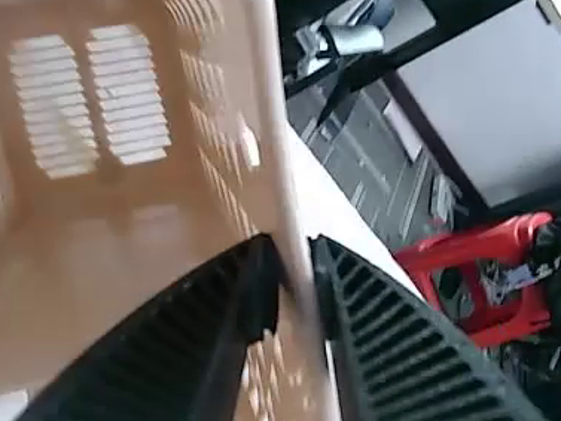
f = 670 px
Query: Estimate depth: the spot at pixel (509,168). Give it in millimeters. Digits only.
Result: 1891
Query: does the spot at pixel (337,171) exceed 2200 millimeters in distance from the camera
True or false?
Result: False.
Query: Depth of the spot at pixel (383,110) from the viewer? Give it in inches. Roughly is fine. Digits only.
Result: 74
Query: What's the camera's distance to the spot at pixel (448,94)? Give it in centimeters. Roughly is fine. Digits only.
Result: 184
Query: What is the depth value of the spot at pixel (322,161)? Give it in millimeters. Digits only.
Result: 1571
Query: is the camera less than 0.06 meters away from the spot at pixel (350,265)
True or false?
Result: False.
